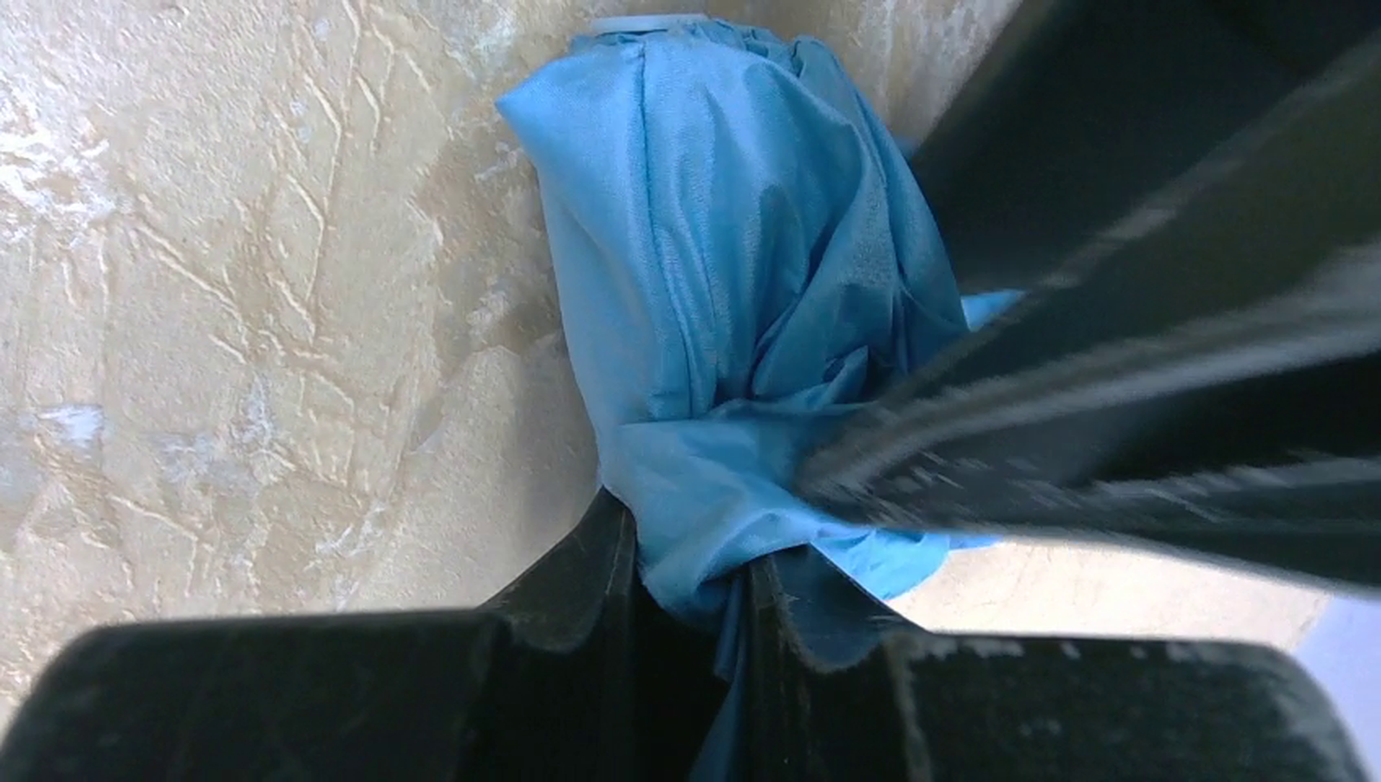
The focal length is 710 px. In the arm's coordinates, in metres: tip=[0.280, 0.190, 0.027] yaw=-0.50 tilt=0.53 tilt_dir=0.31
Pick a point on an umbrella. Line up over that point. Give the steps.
Umbrella: pixel (732, 279)
Spot straight below the gripper: (649, 458)
Error right in the picture: about -0.002 m
Error up in the picture: about 0.058 m
Picture right, in the arm's axes = (cos(yaw), sin(yaw)) = (cos(-0.50), sin(-0.50)) = (0.878, -0.479)
Picture up, in the arm's axes = (-sin(yaw), cos(yaw)) = (0.479, 0.878)
Move = error right * picture right + error up * picture up = -0.002 * (0.878, -0.479) + 0.058 * (0.479, 0.878) = (0.026, 0.052) m
New position = tip + move = (0.280, 0.190) + (0.026, 0.052) = (0.306, 0.242) m
Distance to move = sqrt(0.026^2 + 0.052^2) = 0.058 m
Lined up before the move (within 0.02 m)? 0.058 >= 0.02, so no
